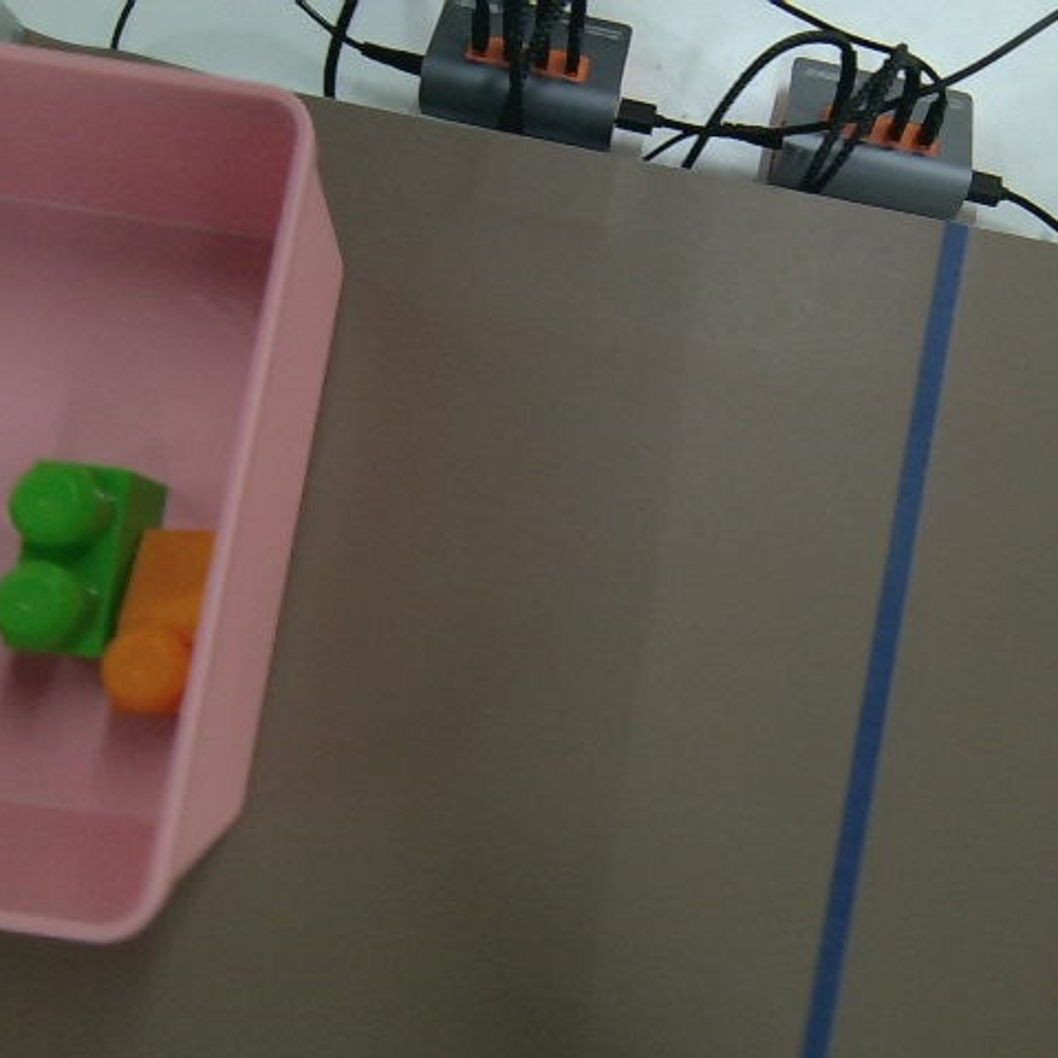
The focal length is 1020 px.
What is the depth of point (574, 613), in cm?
38.3
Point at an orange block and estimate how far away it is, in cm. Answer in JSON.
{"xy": [146, 660], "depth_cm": 31.3}
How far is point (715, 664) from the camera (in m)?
0.385
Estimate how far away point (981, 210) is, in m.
0.520
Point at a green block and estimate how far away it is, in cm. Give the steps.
Pixel: (82, 516)
Endpoints: (61, 654), (94, 465)
Apparent span = √((94 − 61)² + (654 − 465)²) = 192 px
Physical span ≈ 6.3 cm
Depth = focal length × physical span ÷ apparent span = 1020 × 6.3 ÷ 192 = 33.5 cm
